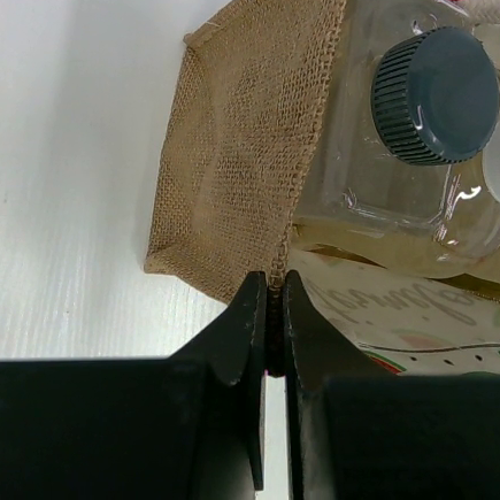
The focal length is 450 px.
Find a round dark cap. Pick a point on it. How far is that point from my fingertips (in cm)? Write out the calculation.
Where the fingertips would meet: pixel (273, 282), depth ≈ 14.9 cm
Round dark cap: pixel (433, 85), depth ≈ 11.3 cm
Ahead = object depth - fingertip depth = 11.3 - 14.9 = -3.6 cm
Right of the fingertips ≈ 4.1 cm
Down from the fingertips ≈ -5.4 cm
Distance = √(ahead² + right² + down²) = √((-3.6)² + 4.1² + (-5.4)²) = 7.7 cm
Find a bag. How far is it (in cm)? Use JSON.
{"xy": [250, 100], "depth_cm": 17.1}
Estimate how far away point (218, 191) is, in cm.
18.9
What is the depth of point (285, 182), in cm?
13.4
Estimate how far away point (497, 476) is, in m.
0.03
